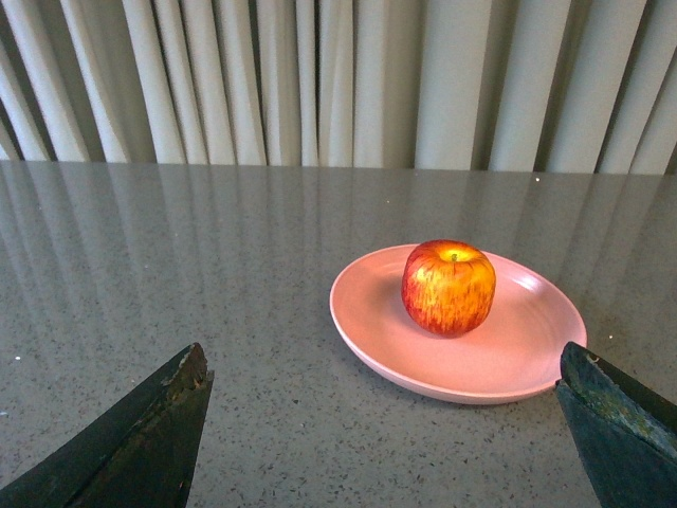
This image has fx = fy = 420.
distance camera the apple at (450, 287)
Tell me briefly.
From where the picture was taken, the apple at (450, 287) is about 30.1 cm away.
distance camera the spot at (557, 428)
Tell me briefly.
From where the picture was taken, the spot at (557, 428) is about 26.7 cm away.
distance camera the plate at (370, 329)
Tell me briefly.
From where the picture was taken, the plate at (370, 329) is about 34.0 cm away.
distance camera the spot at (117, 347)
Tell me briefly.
From where the picture was taken, the spot at (117, 347) is about 32.5 cm away.
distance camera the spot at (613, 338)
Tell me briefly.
From where the picture was taken, the spot at (613, 338) is about 34.7 cm away.
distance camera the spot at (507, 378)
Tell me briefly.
From where the picture was taken, the spot at (507, 378) is about 29.8 cm away.
